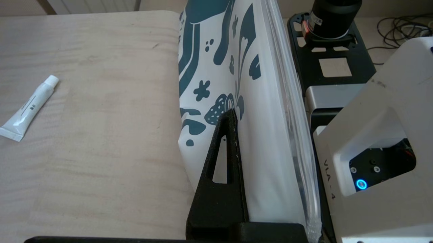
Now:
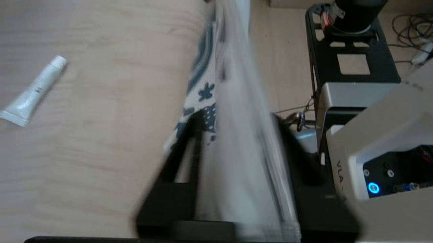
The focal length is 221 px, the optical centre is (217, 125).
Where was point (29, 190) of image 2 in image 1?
[25, 199]
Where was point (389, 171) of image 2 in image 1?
[376, 167]
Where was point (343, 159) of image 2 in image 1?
[328, 157]
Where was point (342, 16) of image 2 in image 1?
[320, 23]
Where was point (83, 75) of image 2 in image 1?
[74, 91]
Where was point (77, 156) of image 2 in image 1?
[69, 165]
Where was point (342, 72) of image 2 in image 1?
[325, 75]
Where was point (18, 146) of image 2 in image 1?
[13, 160]
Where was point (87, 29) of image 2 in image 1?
[78, 49]
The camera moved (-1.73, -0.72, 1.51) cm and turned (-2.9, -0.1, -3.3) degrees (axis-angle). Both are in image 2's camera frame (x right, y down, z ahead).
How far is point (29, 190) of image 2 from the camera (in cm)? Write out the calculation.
Match in image 1: (25, 199)
Lens distortion: small
Without the rotation = (25, 199) rotated by (2.9, 0.1, 3.3) degrees = (25, 176)
Disparity in y = 176 - 190 = -14 px
Pixels from centre = 176 - 125 = 51 px
Depth = (focal length * move down - pixels from centre * move ahead) / disparity = (221 * (-0.72) - 51 * 1.51) / (-14) = (-159.12 - 77.01) / (-14) = -236.13 / (-14) = 16.9 cm
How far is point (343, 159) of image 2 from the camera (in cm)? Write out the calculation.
Match in image 1: (328, 157)
Lens distortion: small
Without the rotation = (328, 157) rotated by (2.9, 0.1, 3.3) degrees = (326, 152)
Disparity in x = 326 - 343 = -17 px
Pixels from centre = 326 - 217 = 109 px
Depth = (focal length * move right - pixels from centre * move ahead) / disparity = (221 * (-1.73) - 109 * 1.51) / (-17) = (-382.33 - 164.59) / (-17) = -546.92 / (-17) = 32.2 cm
